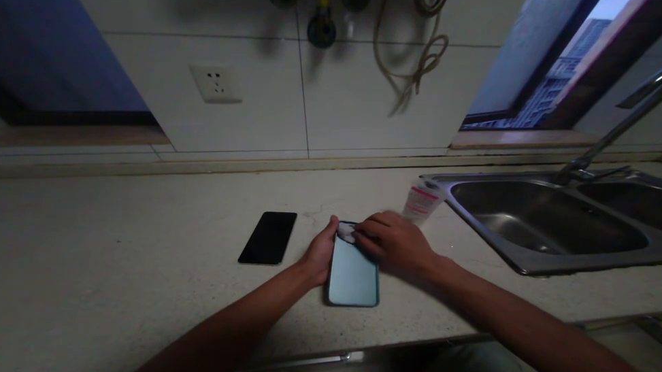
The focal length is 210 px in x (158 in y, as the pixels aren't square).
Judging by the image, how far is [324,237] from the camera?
12.04 inches

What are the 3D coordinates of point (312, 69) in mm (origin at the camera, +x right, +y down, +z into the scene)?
(-41, -345, 537)

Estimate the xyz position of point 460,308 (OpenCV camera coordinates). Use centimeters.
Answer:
(17.2, 21.5, 24.9)

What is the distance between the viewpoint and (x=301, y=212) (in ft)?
1.579

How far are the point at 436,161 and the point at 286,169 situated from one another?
49.9 cm

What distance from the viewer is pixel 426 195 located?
0.366 m

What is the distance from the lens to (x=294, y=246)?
14.83 inches

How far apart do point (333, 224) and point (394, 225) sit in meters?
0.091

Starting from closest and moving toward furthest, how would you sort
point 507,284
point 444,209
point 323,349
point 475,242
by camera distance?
point 323,349 → point 507,284 → point 475,242 → point 444,209

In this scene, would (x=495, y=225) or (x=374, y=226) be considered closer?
(x=374, y=226)

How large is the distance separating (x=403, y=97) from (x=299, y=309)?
25.52 inches

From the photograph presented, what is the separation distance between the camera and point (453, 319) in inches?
9.87

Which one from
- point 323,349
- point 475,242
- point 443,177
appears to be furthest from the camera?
point 443,177

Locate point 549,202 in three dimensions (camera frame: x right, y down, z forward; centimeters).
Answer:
(67.9, 6.8, 64.2)

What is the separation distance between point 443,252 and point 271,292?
0.309m

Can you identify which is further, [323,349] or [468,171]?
[468,171]

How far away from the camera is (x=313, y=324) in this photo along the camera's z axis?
0.247 meters

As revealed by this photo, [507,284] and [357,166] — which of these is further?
[357,166]

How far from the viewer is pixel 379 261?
30.9 centimetres

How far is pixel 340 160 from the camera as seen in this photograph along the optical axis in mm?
695

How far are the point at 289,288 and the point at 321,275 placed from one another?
0.048m

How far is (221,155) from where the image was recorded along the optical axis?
65.2cm

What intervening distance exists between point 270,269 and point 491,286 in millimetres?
319
